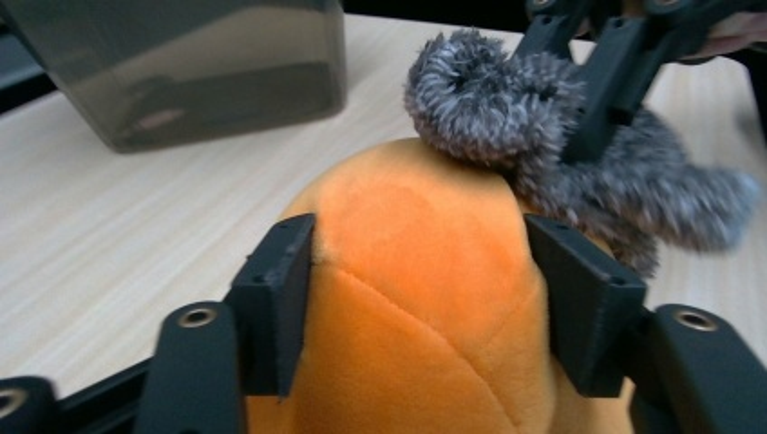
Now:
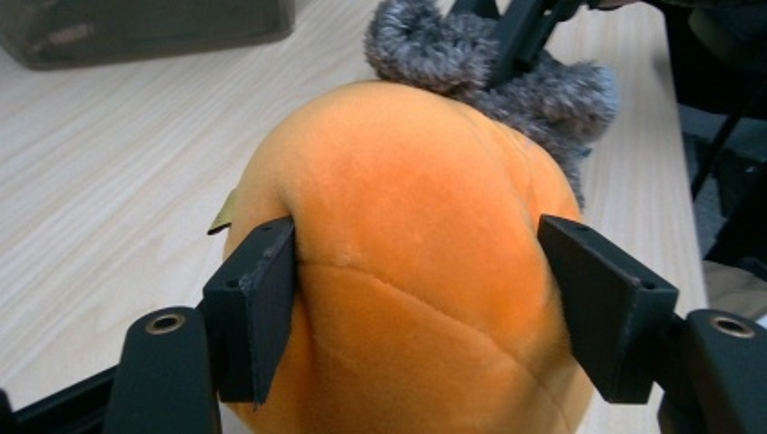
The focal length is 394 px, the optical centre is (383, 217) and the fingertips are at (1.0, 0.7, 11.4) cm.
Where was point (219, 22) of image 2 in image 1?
[277, 103]
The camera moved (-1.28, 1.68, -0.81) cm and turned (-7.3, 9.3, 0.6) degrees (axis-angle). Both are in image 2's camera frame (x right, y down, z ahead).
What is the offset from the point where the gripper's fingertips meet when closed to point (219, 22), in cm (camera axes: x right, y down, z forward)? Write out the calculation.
Match in image 1: (277, 103)
Lens distortion: small
With the camera's turn undone = (277, 103) rotated by (7.3, -9.3, -0.6) degrees = (196, 39)
Disparity in x = 196 - 219 = -23 px
Pixels from centre = 196 - 383 = -187 px
Depth = (focal length * move right - pixels from centre * move ahead) / disparity = (394 * (-1.28) - (-187) * (-0.81)) / (-23) = (-504.32 - 151.47) / (-23) = -655.79 / (-23) = 28.5 cm
Right of the camera: about -12.0 cm
Down from the camera: about -14.2 cm
From the fingertips = (right, down, depth) - fingertips = (-12.0, -14.2, 28.5) - (1.0, 0.7, 11.4) = (-13.0, -14.9, 17.1) cm
If I closed now, would that point be between the fingertips? no
